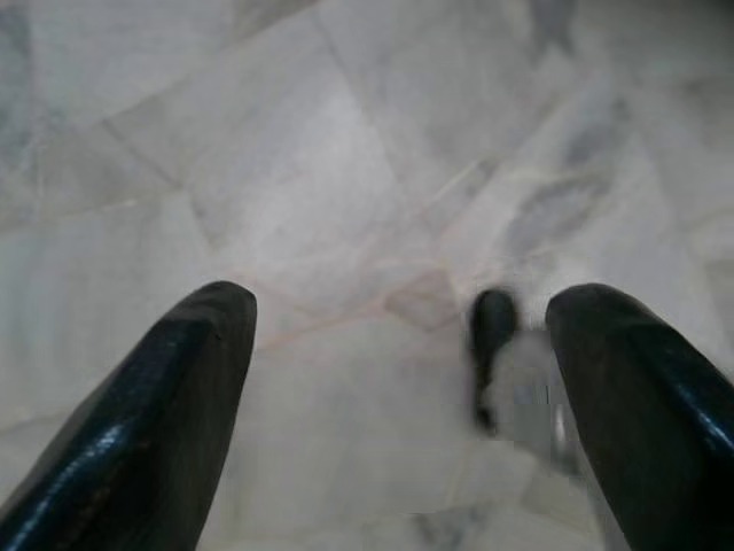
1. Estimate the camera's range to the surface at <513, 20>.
Approx. 64.1 cm.
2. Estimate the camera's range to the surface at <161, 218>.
Approx. 64.8 cm.
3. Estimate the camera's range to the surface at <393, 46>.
Approx. 64.2 cm.
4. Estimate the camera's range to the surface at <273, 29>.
Approx. 64.8 cm.
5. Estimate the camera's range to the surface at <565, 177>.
Approx. 63.3 cm.
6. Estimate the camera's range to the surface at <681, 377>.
Approx. 6.3 cm.
